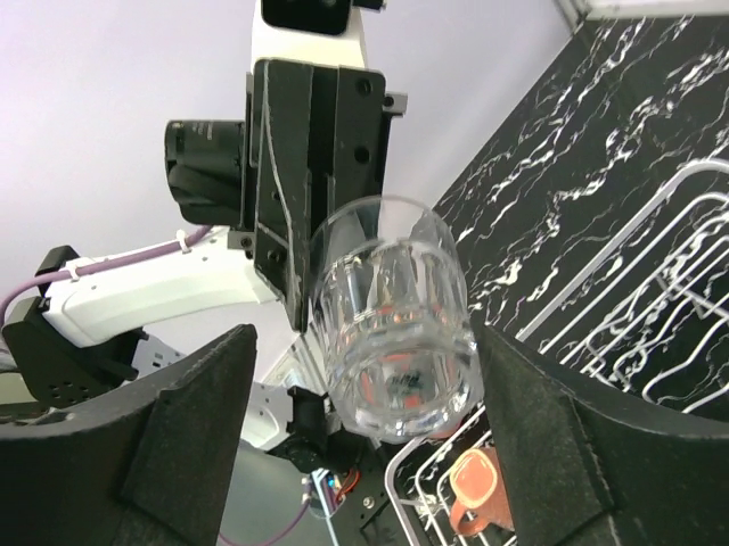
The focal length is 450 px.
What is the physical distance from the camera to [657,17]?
24.46 inches

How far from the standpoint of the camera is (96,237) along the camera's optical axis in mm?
679

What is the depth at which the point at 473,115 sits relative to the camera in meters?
0.799

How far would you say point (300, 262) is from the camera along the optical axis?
0.562 feet

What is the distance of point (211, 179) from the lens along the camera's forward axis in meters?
0.289

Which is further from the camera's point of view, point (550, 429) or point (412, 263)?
point (412, 263)

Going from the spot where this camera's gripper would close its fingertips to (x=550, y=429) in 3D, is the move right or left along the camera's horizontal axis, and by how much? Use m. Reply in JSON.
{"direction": "right", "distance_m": 0.038}

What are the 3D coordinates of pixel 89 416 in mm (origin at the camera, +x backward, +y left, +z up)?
(-75, 47, -24)

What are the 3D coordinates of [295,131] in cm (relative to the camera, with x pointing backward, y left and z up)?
(-19.3, 3.2, 6.3)

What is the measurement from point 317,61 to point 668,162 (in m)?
0.468

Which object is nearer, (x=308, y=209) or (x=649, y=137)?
(x=308, y=209)

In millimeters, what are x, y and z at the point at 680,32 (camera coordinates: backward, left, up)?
(-581, -410, 324)

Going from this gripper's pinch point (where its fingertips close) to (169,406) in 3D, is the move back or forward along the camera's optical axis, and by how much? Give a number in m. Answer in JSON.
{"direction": "back", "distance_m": 0.063}

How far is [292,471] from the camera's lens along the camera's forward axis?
2.335 ft

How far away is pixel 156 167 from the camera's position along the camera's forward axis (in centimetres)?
66.4

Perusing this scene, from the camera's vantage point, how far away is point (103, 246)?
0.689m

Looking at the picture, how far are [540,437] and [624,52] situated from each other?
72.9 cm

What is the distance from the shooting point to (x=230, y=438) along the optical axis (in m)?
0.123

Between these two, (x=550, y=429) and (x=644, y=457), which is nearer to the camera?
(x=644, y=457)

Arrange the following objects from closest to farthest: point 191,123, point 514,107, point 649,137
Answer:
point 191,123 < point 649,137 < point 514,107

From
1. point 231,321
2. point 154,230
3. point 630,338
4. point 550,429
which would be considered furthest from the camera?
point 231,321

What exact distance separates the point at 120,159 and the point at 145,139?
1.86 inches

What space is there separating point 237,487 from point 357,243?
2.571 feet

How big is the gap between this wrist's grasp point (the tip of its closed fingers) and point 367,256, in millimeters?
27

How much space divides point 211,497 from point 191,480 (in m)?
0.015

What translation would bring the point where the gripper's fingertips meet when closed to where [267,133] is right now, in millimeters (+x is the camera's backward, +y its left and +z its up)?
(-47, 43, 83)

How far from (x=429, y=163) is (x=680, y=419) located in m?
0.785
